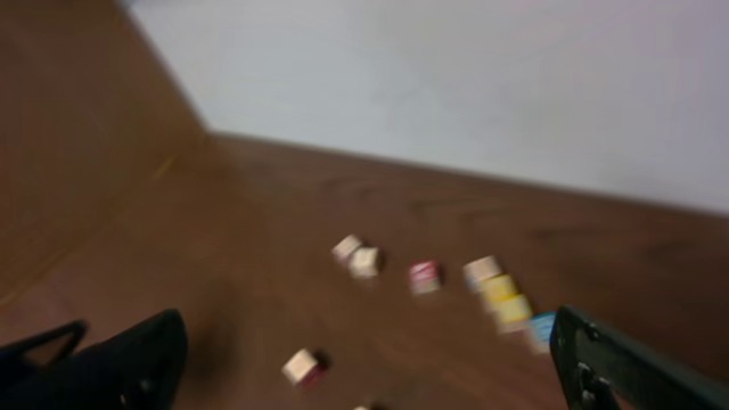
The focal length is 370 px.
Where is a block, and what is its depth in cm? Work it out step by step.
Location: (424, 271)
Edges: (422, 262), (426, 292)
Size in pixels = √((426 − 422)² + (292 − 262)²) = 30 px
True size ≈ 4.0 cm
Depth = focal length × true size / size in pixels = 370 × 4.0 / 30 = 49.3 cm
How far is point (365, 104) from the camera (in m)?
0.659
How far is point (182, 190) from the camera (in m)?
0.899
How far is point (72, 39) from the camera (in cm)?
77.1
